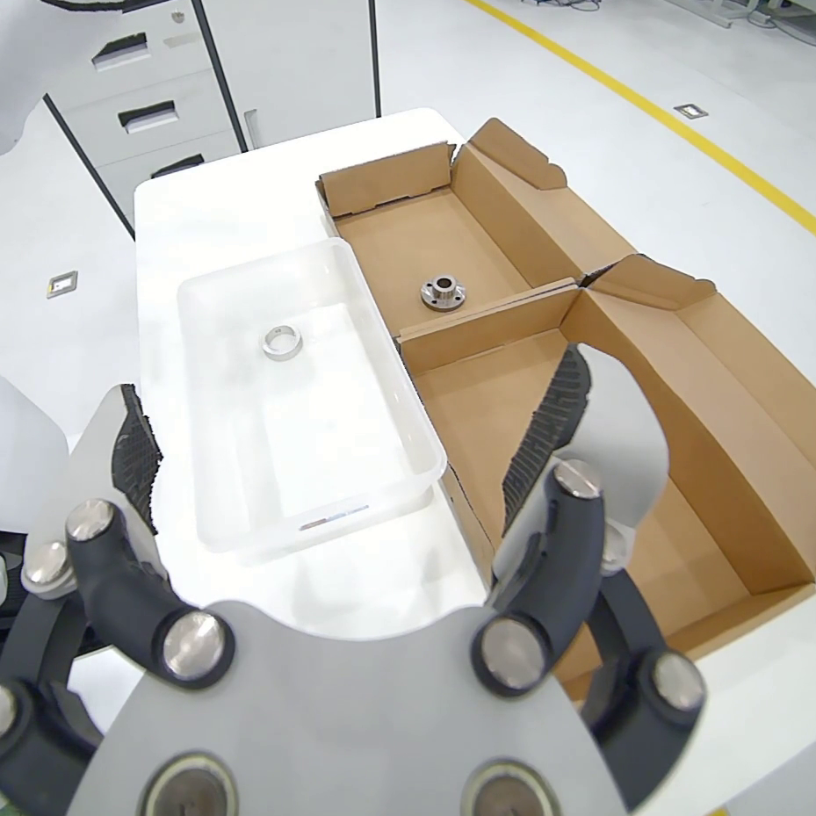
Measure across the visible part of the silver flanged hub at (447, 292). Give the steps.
Real size ≈ 5.5 cm
Edges: (421, 292), (465, 292)
Size in the image = 465 - 421 = 44 px
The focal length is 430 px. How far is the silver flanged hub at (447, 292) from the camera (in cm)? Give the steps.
Distance = focal length * real size / size in the image = 430 * 5.5 / 44 = 53.8 cm
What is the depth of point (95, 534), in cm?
7.3
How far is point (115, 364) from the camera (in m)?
1.332
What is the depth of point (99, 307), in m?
1.476
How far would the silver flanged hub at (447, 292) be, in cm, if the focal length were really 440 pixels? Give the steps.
Distance = focal length * real size / size in the image = 440 * 5.5 / 44 = 55.0 cm
